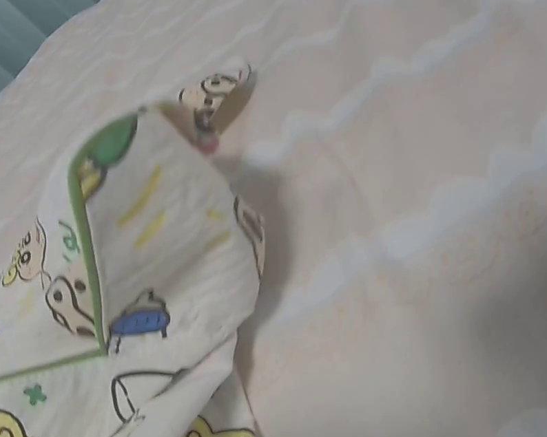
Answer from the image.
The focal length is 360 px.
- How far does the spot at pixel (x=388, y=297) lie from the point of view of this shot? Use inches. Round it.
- 5 inches
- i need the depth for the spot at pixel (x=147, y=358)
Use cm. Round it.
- 10 centimeters
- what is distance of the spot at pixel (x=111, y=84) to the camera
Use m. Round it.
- 0.35 meters
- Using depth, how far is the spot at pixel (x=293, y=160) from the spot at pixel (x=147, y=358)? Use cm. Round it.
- 11 centimeters
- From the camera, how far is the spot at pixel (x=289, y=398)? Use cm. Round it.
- 11 centimeters
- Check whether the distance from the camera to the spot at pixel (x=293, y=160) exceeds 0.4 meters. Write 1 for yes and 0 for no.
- 0
